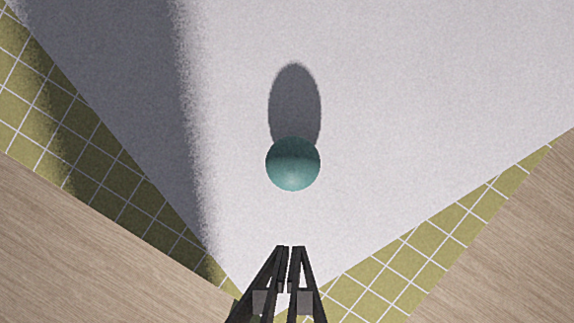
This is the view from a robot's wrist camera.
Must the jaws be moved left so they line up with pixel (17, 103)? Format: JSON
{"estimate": true}
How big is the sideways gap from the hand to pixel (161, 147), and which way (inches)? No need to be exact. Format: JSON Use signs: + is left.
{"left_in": 4}
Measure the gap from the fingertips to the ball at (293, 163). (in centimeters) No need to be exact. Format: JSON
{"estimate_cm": 8}
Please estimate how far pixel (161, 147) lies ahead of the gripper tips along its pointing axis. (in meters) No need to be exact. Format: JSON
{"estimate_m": 0.11}
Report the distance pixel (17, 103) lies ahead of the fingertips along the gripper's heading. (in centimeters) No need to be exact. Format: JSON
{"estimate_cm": 11}
